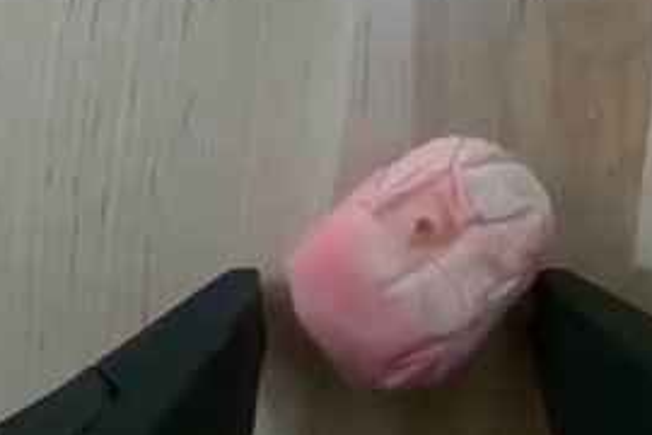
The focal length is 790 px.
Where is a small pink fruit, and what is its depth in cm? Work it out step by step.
Location: (421, 257)
Edges: (327, 355), (520, 162)
Size in pixels = sqrt((520 - 327)**2 + (355 - 162)**2) = 273 px
Real size ~ 3.5 cm
Depth = focal length * real size / size in pixels = 790 * 3.5 / 273 = 10.1 cm
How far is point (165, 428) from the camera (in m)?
0.064
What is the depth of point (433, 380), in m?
0.099
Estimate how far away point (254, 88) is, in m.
0.110
